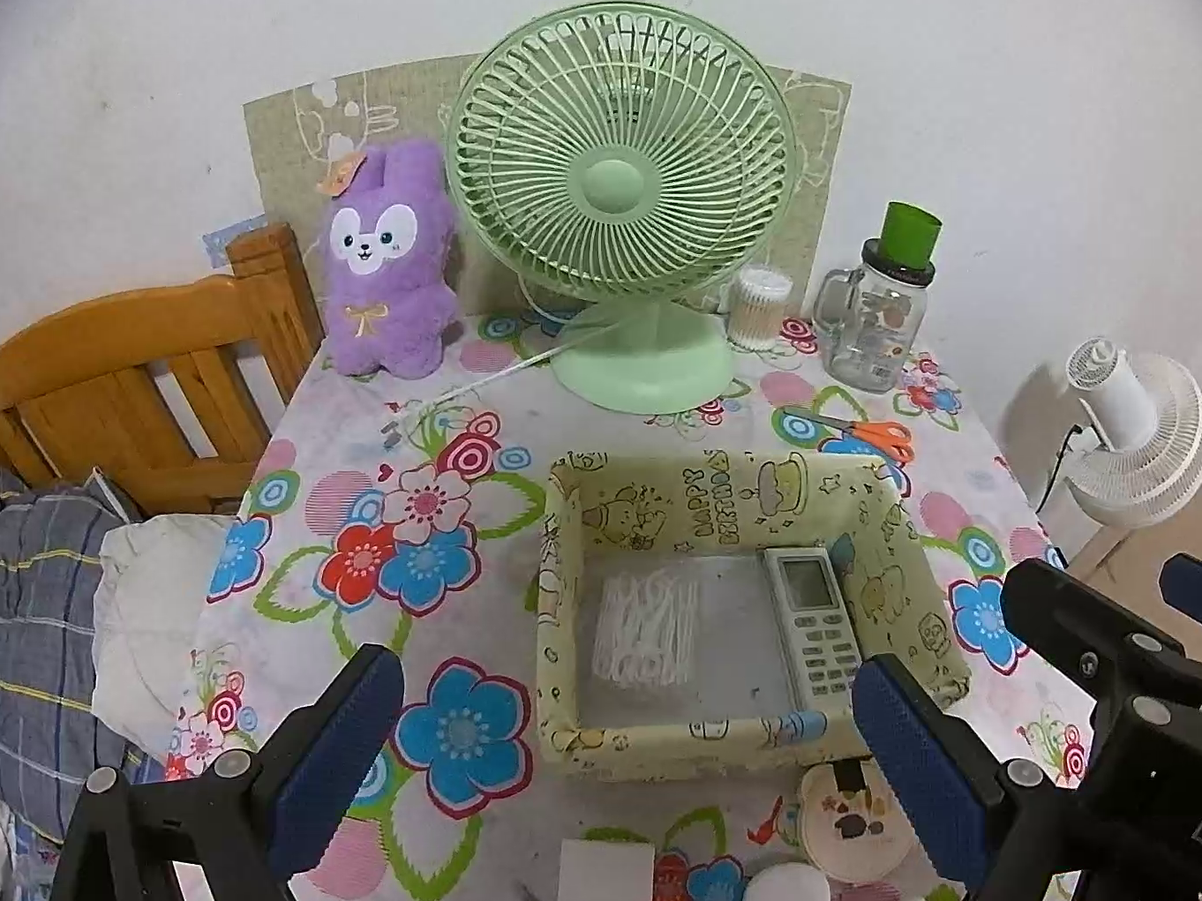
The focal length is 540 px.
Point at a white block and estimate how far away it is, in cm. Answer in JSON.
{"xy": [600, 874], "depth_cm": 21.2}
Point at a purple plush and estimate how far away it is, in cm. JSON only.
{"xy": [389, 225], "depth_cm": 39.7}
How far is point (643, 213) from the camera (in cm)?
28.5
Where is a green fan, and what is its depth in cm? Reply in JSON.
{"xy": [619, 158], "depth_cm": 25.7}
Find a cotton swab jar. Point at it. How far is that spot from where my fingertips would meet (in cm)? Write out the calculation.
Where the fingertips would meet: pixel (623, 635), depth ~ 13.1 cm
Cotton swab jar: pixel (762, 289), depth ~ 48.3 cm
Ahead = object depth - fingertip depth = 48.3 - 13.1 = 35.2 cm
Right of the fingertips ~ 13.2 cm
Down from the fingertips ~ -23.1 cm
Total distance = sqrt(ahead**2 + right**2 + down**2) = sqrt(35.2**2 + 13.2**2 + (-23.1)**2) = 44.1 cm
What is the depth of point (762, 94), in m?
0.234
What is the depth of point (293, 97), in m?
0.336
